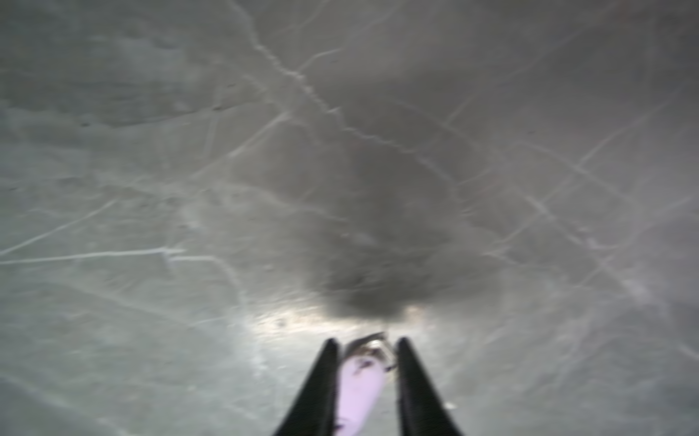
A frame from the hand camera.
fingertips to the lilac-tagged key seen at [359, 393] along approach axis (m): 0.006
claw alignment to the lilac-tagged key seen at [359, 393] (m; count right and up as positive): (-0.002, -0.037)
